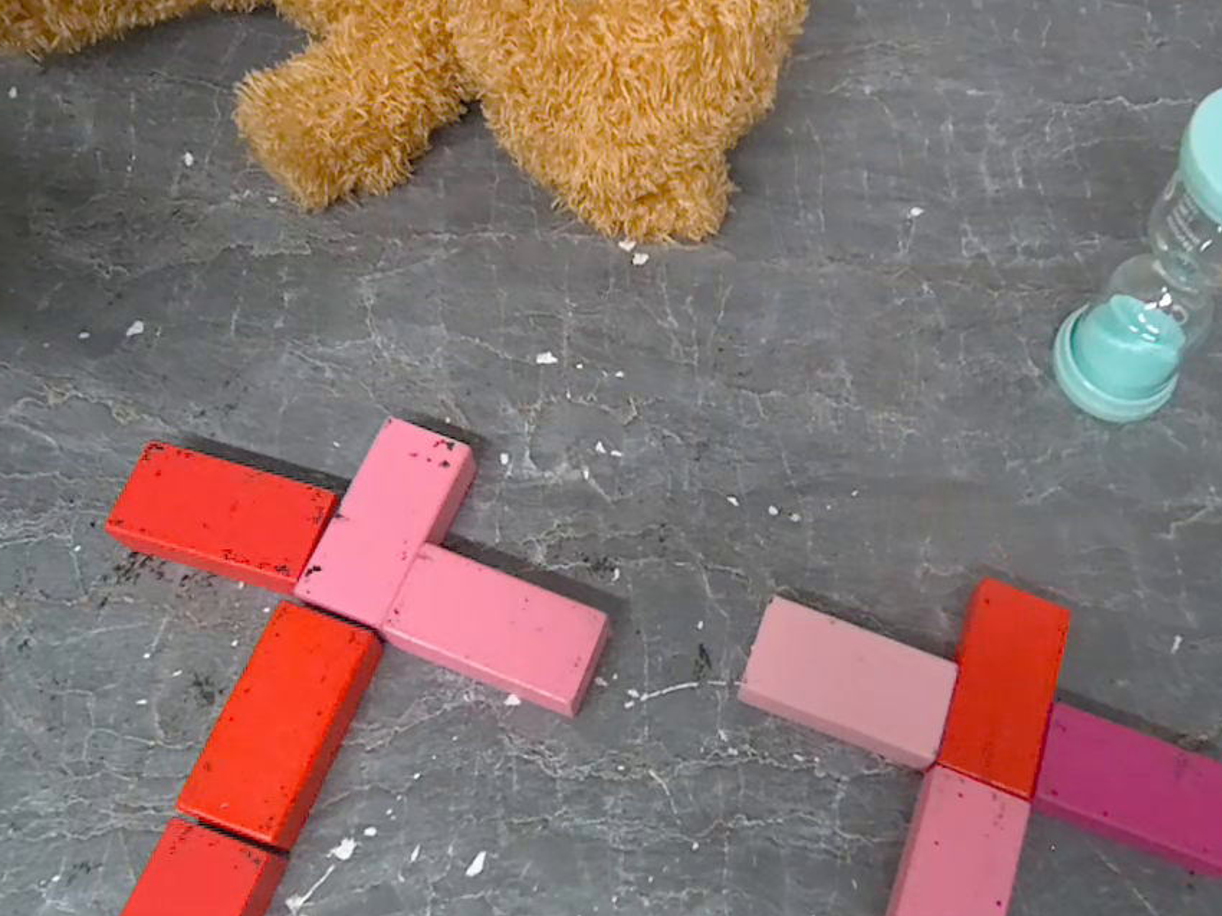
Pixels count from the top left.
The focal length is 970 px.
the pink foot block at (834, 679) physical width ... 31 mm
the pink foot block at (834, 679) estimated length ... 60 mm
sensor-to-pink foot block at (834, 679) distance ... 285 mm
